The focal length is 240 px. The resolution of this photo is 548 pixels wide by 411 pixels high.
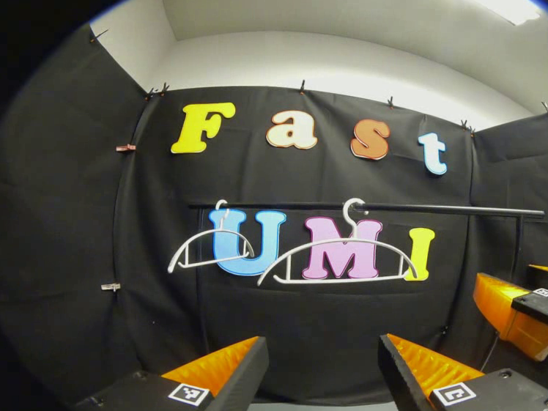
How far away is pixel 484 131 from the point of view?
86.2cm

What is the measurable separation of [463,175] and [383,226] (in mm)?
565

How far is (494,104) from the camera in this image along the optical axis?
1098 millimetres

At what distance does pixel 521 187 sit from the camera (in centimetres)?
61.6

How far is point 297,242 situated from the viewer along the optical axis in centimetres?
92.2

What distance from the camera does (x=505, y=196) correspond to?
27.47 inches

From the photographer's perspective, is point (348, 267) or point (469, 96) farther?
point (469, 96)

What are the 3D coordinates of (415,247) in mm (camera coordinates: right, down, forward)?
(622, 206, 881)

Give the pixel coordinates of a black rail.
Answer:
(412,209)

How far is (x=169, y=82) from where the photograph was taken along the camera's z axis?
1066mm

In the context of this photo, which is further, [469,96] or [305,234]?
[469,96]

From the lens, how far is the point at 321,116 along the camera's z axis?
3.353 ft

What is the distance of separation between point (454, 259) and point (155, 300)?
1.478m

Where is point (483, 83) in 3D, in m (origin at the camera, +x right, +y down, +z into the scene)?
(1.675, -1.328, 1.135)

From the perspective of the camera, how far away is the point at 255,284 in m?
0.905

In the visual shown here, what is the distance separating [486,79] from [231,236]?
7.762 ft

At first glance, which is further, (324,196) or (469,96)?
(469,96)

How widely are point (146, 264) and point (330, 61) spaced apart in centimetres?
161.2
